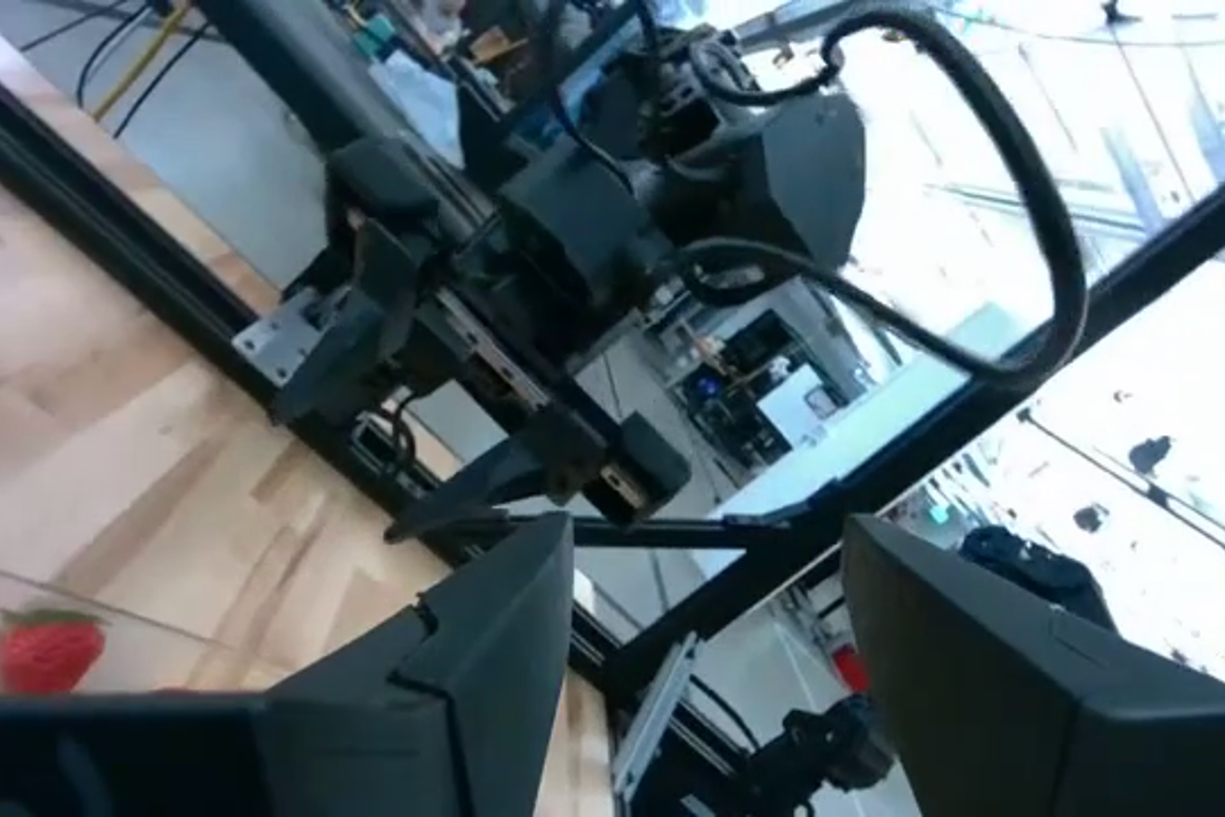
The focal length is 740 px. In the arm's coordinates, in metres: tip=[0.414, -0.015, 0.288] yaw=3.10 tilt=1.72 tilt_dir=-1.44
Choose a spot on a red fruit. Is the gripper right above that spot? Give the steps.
Red fruit: pixel (51, 645)
Going straight down, the gripper lands: below the picture
Error right in the picture ~ -0.091 m
Error up in the picture ~ 0.166 m
Picture right, in the arm's axes = (cos(yaw), sin(yaw)) = (cos(3.10), sin(3.10)) = (-0.999, 0.042)
Picture up, in the arm's axes = (-sin(yaw), cos(yaw)) = (-0.042, -0.999)
Move = error right * picture right + error up * picture up = -0.091 * (-0.999, 0.042) + 0.166 * (-0.042, -0.999) = (0.084, -0.170) m
New position = tip + move = (0.414, -0.015) + (0.084, -0.170) = (0.498, -0.185) m
Length of the move = sqrt(0.084**2 + (-0.170)**2) = 0.190 m
Lined up (within 0.02 m)? 0.190 >= 0.02, so no
